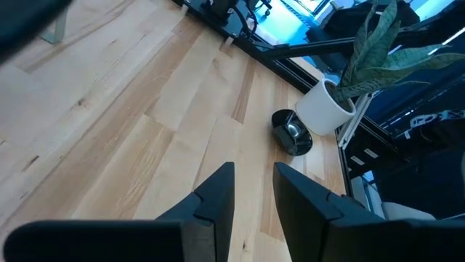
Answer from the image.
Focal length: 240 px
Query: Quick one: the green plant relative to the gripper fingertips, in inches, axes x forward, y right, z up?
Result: 11.0, 8.8, 4.9
